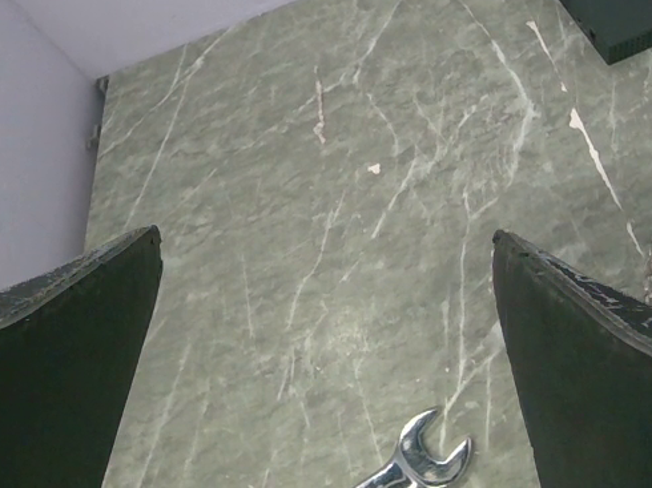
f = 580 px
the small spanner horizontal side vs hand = Right
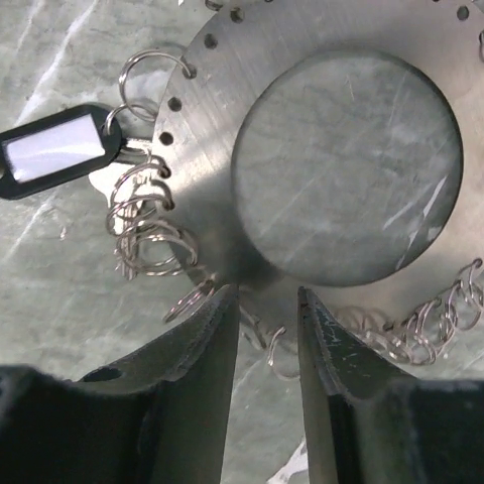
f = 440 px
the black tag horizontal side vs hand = Left
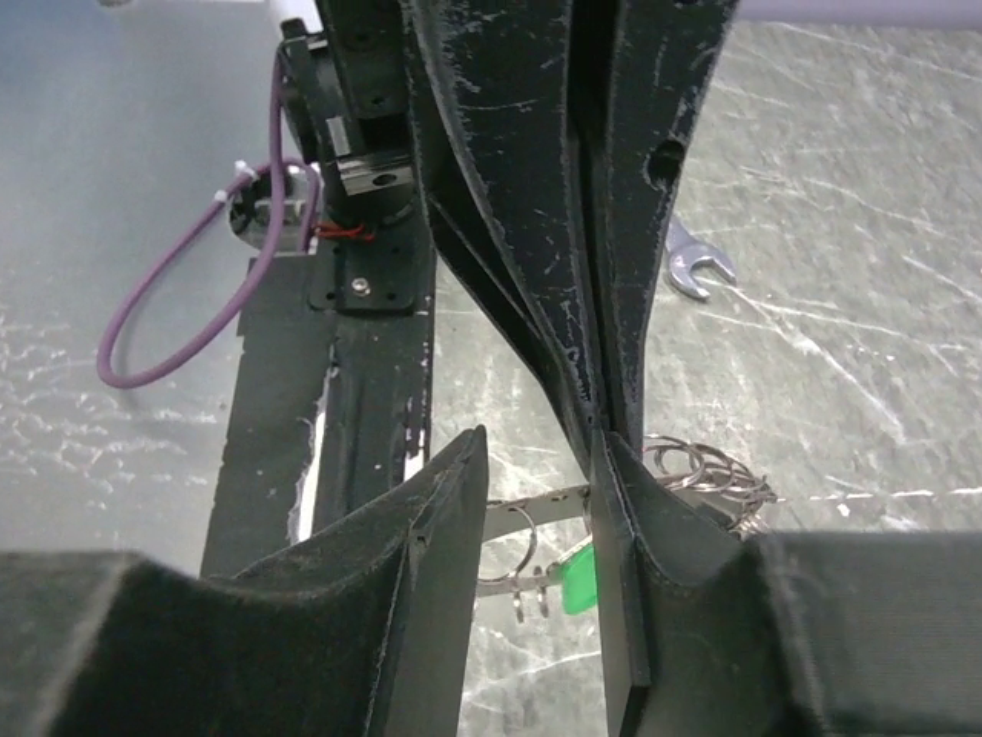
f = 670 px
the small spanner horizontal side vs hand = Right
